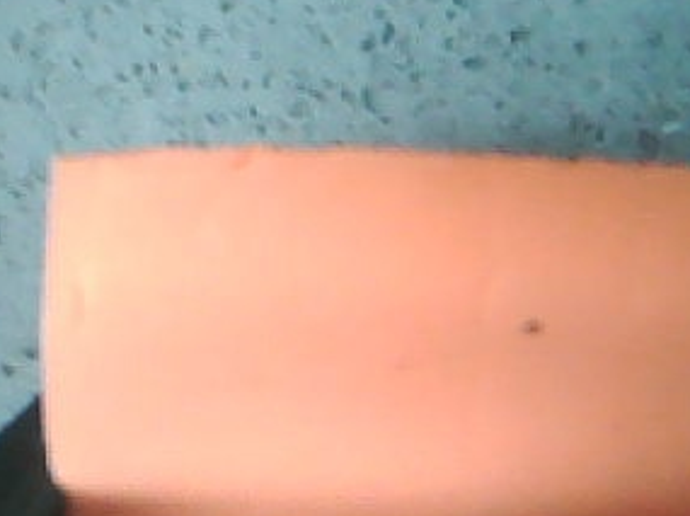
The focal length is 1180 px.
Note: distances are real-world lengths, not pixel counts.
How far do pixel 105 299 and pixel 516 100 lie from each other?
0.087 m

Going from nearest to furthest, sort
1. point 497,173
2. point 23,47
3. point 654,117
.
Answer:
point 497,173 < point 654,117 < point 23,47

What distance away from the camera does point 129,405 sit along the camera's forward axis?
0.285ft

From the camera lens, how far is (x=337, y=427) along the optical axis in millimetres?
84

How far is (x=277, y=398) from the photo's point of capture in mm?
84

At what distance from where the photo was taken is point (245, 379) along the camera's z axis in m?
0.085

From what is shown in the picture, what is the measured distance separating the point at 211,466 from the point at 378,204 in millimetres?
22

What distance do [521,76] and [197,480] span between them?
9.1cm

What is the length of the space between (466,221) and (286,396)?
1.7 cm

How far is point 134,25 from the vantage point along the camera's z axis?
174mm

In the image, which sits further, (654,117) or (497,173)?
(654,117)

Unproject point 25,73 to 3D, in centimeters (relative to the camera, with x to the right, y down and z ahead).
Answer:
(-4.7, -2.7, 17.6)

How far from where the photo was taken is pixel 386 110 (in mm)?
163

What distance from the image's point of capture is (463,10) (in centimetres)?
16.3

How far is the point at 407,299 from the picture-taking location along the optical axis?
3.26 inches

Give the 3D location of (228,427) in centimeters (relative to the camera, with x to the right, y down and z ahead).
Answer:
(-0.8, 1.2, 8.5)

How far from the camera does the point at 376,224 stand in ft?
0.270

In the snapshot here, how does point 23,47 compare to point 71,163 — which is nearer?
point 71,163

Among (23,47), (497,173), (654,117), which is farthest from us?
(23,47)

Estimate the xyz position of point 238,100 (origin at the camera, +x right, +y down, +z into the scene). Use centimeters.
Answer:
(-1.5, -2.2, 16.8)
